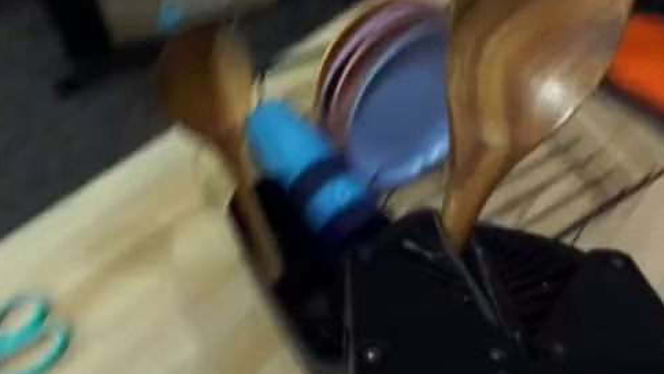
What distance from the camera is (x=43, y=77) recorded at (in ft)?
5.58

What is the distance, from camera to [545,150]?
60.9 centimetres

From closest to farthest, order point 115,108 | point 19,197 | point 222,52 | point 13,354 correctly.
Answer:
1. point 222,52
2. point 13,354
3. point 19,197
4. point 115,108

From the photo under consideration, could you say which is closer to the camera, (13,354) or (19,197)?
(13,354)

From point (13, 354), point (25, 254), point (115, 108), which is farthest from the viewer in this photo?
point (115, 108)

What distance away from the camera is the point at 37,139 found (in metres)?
1.57

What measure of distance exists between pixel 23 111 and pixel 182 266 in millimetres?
1442

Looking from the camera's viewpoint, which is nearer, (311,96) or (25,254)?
(25,254)

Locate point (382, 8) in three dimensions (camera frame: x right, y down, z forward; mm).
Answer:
(46, -161, 449)

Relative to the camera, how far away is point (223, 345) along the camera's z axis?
461mm

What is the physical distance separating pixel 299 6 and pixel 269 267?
5.856 ft

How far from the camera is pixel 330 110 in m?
0.47

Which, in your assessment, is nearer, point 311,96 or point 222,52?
point 222,52

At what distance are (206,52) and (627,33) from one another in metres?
0.55

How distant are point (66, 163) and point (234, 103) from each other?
137.8 cm

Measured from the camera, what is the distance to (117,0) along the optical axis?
5.680 feet

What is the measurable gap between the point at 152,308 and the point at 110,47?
137.4 centimetres

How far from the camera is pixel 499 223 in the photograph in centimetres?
55.3

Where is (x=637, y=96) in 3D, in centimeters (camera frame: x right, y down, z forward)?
(41.6, -12.3, 67.1)

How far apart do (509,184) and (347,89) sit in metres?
0.25

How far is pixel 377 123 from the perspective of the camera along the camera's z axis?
0.50 meters

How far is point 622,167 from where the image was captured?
606 mm

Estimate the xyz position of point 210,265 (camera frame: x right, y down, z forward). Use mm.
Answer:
(-121, 78, 500)
